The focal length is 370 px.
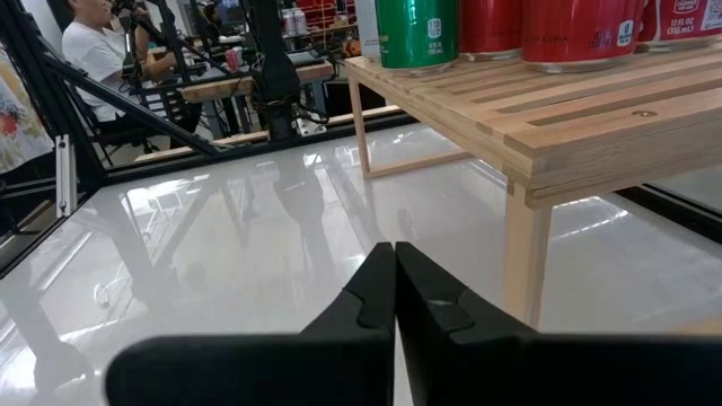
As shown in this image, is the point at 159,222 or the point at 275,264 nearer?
the point at 275,264

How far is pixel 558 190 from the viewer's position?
0.145 m

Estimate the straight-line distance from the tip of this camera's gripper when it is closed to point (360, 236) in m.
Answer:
0.310

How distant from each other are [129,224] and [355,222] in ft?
1.141

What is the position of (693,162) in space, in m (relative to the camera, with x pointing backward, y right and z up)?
(-0.150, 0.138, 0.017)

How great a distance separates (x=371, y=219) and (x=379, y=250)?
34.8cm

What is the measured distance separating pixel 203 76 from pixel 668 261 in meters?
2.365

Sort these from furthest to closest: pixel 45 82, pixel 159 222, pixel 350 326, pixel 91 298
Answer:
pixel 45 82
pixel 159 222
pixel 91 298
pixel 350 326

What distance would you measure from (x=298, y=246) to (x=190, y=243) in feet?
0.496

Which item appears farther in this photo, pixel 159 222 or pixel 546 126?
pixel 159 222

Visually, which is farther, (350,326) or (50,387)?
(50,387)

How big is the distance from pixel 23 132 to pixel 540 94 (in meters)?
3.877

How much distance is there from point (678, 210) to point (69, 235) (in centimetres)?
77.1

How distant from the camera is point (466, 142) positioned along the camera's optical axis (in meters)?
0.186

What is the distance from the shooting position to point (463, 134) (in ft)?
0.618

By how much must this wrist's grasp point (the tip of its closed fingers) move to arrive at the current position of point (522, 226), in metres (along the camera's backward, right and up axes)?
(-0.050, 0.060, 0.008)

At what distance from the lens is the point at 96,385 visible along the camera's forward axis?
0.285m

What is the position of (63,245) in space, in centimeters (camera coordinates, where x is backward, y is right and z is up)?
(-50.6, -41.6, -6.0)

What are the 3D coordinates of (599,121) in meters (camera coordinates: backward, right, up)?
(-0.148, 0.098, 0.033)

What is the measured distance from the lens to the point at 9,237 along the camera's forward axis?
0.542 meters

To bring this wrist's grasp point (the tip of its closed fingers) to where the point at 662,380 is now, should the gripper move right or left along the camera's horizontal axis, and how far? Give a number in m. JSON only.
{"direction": "right", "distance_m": 0.020}

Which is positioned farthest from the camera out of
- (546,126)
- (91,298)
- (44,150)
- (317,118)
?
(44,150)

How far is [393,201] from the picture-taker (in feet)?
1.581

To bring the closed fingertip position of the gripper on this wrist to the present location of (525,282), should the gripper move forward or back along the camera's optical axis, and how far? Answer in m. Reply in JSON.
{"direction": "forward", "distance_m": 0.060}

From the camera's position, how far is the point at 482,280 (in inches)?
12.79

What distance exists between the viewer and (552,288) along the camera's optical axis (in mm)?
306

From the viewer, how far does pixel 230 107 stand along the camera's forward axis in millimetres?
2249
